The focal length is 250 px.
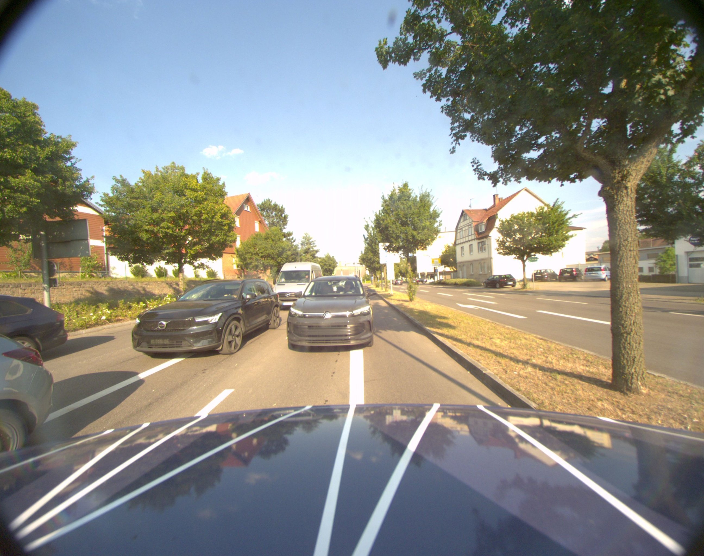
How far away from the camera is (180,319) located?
465 cm

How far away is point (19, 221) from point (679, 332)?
1803cm

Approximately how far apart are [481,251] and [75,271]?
4343cm

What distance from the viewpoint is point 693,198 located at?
10.6 meters

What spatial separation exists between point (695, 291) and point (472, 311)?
1530 cm

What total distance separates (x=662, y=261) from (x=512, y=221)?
2832 centimetres

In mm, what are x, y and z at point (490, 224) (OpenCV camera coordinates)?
(18654, -7688, 33585)

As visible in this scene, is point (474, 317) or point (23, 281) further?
point (23, 281)

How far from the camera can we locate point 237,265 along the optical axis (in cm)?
3420

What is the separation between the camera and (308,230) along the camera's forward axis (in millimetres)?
52620

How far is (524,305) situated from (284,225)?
39490 mm

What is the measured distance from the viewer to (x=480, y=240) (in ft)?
116

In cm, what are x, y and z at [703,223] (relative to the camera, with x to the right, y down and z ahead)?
(1607, -261, 1133)

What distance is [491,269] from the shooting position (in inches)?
1304

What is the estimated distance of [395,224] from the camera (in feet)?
39.5

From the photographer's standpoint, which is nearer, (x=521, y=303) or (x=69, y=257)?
(x=69, y=257)

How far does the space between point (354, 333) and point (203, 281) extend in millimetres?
26657

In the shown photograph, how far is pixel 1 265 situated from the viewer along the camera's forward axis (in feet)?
50.8

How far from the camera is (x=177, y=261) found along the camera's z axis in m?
15.5

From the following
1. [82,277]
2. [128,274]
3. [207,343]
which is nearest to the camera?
[207,343]

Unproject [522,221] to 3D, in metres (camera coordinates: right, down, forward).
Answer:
(14.39, -5.07, 21.06)

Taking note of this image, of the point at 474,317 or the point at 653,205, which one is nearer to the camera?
the point at 474,317

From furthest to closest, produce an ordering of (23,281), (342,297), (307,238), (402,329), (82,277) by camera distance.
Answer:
(307,238), (82,277), (23,281), (402,329), (342,297)
